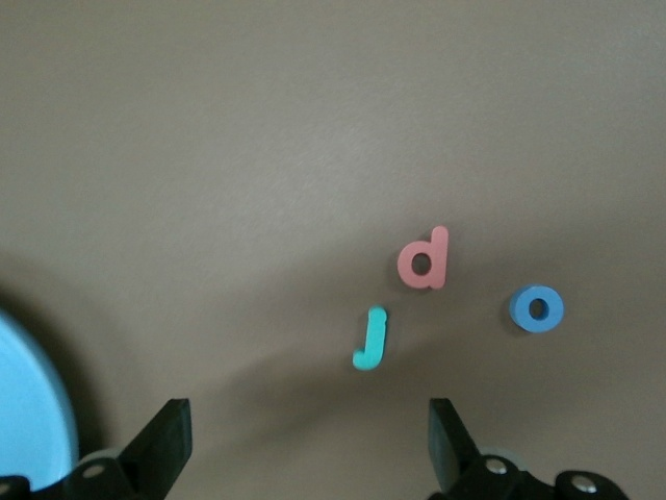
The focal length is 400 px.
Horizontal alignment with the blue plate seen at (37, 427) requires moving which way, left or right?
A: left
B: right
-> A
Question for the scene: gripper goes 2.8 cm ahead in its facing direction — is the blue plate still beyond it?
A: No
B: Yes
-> B
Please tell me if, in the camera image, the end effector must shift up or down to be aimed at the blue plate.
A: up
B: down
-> B
